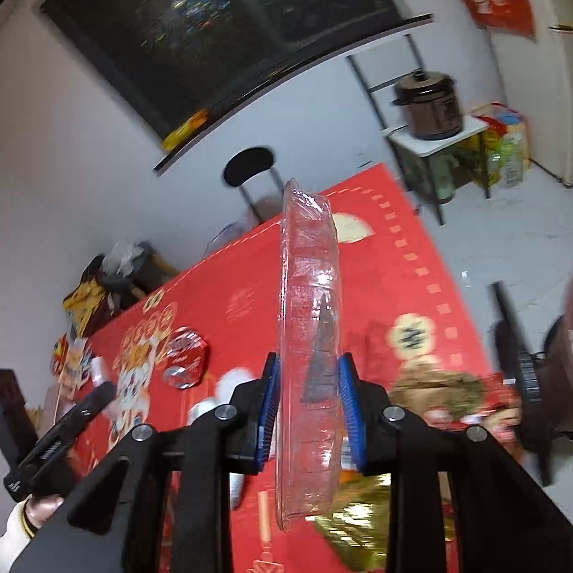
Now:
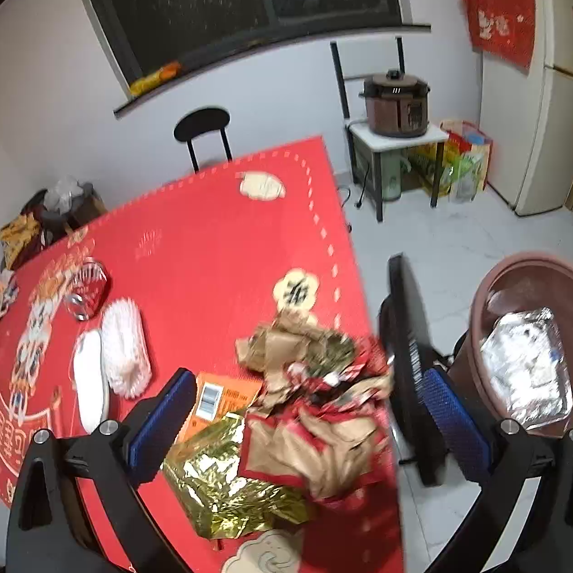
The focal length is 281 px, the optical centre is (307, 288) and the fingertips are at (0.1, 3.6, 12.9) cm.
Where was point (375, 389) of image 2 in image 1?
[508, 419]
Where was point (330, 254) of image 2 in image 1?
[434, 294]
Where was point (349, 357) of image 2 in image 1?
[481, 396]
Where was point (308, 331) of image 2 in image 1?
[442, 380]
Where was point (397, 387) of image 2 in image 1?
[524, 414]
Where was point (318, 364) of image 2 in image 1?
[457, 407]
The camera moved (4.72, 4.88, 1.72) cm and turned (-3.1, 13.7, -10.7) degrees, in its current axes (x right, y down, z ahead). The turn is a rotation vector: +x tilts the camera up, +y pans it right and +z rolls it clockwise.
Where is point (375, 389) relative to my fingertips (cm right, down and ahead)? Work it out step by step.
Match in image 1: (508, 419)
Lens distortion: too large to triangulate
Depth ≈ 18.3 cm
Right of the camera ≈ 4.8 cm
Down from the camera ≈ 7.1 cm
From the fingertips = (right, down, depth) - fingertips = (4.8, 7.1, 18.3) - (0.1, 3.6, 12.9) = (4.7, 3.5, 5.4) cm
Is that point where the fingertips would close? no
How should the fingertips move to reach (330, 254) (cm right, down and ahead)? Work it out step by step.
Match in image 1: (434, 294)
Lens distortion: small
Without the rotation = (434, 294) rotated by (3.1, -13.7, 10.7) degrees = (358, 295)
Shift in y = 295 - 254 = 41 px
Pixels from centre = 295 - 288 = 7 px
Depth = (focal length × move down - pixels from centre × move ahead) / shift = (281 × 4.88 - 7 × 1.72) / 41 = (1371.28 - 12.04) / 41 = 1359.24 / 41 = 33.2 cm
Right of the camera = (x - centre x) × depth / focal length = (330 - 307) × 33.2 / 281 = 2.7 cm
Down from the camera = (y - centre y) × depth / focal length = (254 - 288) × 33.2 / 281 = -4.0 cm
From the fingertips = (right, down, depth) - fingertips = (2.7, -4.0, 33.2) - (0.1, 3.6, 12.9) = (2.6, -7.6, 20.3) cm
Is that point where the fingertips would close? no
